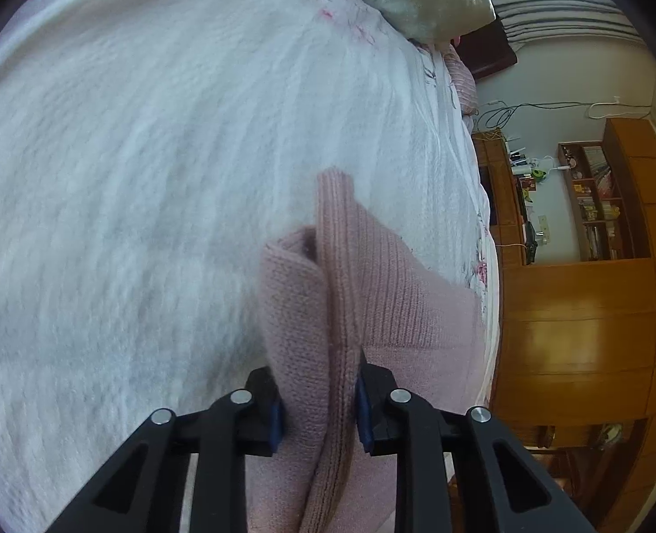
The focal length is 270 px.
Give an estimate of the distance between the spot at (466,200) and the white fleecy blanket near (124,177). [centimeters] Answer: 46.8cm
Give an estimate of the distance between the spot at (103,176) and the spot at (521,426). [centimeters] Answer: 217.0cm
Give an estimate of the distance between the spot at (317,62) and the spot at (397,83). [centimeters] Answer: 15.6cm
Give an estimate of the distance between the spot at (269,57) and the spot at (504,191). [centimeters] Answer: 216.8cm
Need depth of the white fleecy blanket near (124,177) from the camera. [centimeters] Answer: 6.7cm
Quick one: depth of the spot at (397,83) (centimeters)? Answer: 25.9cm
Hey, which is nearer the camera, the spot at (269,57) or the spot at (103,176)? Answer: the spot at (103,176)
